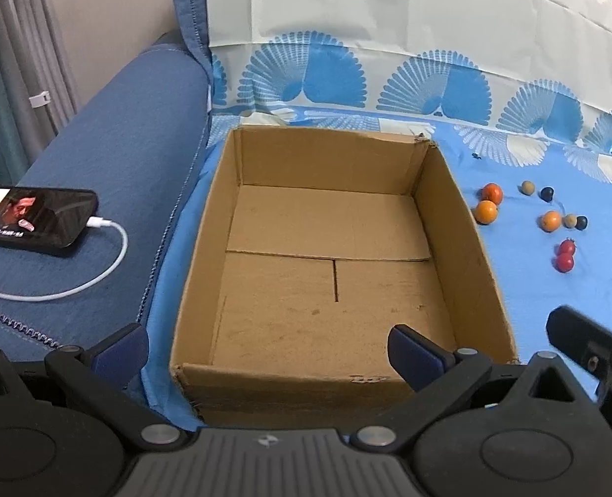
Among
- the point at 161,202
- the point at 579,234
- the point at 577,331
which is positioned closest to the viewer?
the point at 577,331

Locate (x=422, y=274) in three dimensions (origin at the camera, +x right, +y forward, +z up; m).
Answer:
(0.148, 0.449, -0.033)

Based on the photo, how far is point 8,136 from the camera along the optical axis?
60.3 cm

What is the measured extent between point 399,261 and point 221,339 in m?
0.240

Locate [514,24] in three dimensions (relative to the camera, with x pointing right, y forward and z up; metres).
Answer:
(0.472, 0.599, 0.479)

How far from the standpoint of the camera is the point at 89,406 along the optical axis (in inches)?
2.49

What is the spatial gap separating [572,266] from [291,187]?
1.556 ft

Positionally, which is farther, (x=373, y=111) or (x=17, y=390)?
(x=373, y=111)

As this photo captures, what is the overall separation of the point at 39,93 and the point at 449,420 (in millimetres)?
914

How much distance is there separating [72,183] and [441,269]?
17.49 inches

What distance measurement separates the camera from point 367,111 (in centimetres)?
73.1

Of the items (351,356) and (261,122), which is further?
(261,122)

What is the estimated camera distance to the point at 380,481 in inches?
1.95

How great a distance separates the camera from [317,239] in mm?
477

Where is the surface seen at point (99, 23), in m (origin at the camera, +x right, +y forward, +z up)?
(-0.540, 0.732, 0.606)

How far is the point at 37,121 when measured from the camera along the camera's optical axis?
64.9 cm

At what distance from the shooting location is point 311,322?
39.6cm

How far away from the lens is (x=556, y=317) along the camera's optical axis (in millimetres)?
155

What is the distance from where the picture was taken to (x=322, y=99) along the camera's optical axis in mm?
716

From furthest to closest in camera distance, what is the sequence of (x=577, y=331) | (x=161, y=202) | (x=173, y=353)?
(x=161, y=202) > (x=173, y=353) > (x=577, y=331)

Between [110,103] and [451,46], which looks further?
[451,46]

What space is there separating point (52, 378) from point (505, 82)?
898 millimetres

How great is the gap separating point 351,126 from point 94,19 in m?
0.745
